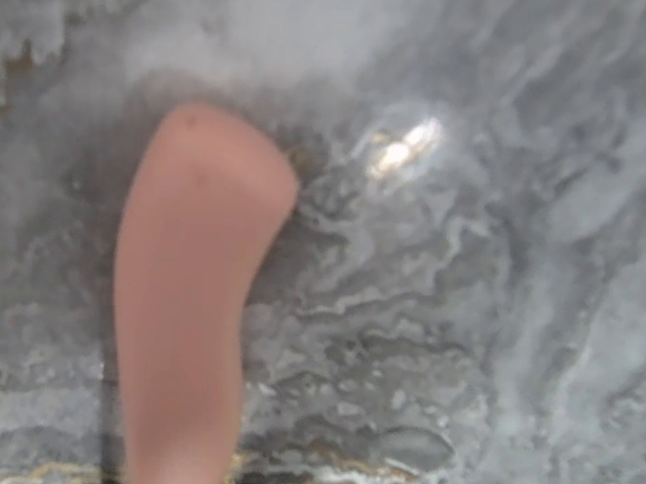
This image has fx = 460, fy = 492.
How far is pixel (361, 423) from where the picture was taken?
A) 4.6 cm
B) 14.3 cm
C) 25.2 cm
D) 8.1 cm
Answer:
D
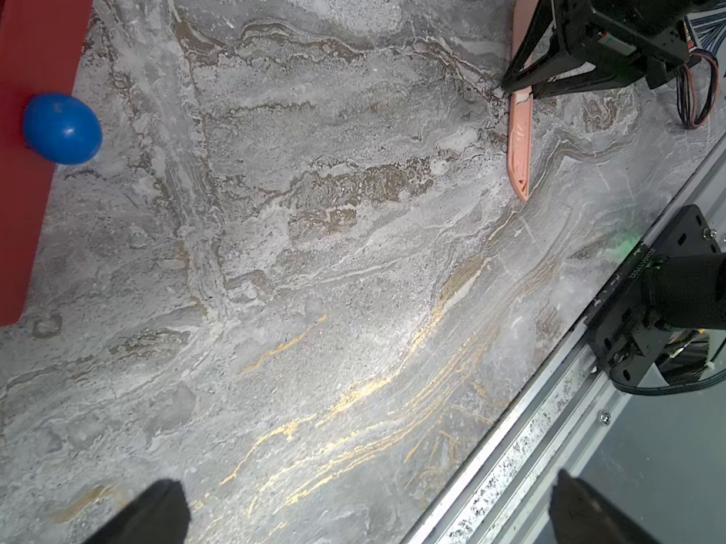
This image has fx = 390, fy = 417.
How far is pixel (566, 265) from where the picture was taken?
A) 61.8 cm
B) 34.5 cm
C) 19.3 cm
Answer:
B
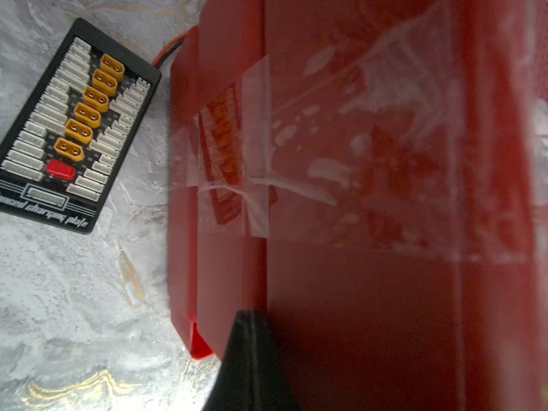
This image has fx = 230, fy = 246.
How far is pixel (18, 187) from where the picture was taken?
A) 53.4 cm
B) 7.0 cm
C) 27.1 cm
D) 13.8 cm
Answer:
D
